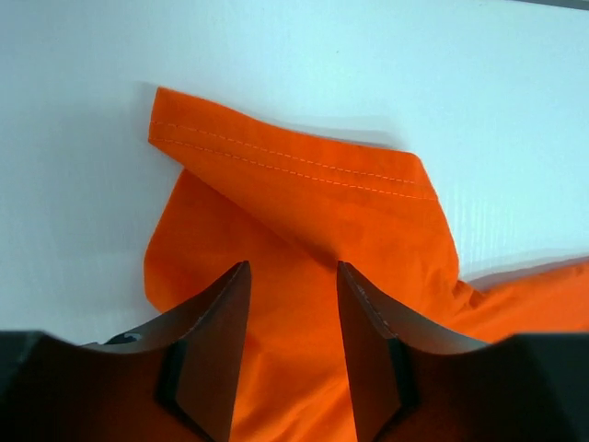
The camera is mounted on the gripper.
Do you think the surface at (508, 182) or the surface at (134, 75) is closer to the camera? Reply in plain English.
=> In the depth comparison of the surface at (508, 182) and the surface at (134, 75), the closer one is the surface at (134, 75).
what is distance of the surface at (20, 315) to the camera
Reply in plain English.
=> Relative to the camera, the surface at (20, 315) sits at a depth of 14.0 centimeters.
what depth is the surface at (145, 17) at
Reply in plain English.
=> The z-distance from the camera to the surface at (145, 17) is 14.0 centimeters.
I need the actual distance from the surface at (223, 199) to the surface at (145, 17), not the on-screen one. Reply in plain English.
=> The actual distance between the surface at (223, 199) and the surface at (145, 17) is close to 7.7 centimeters.
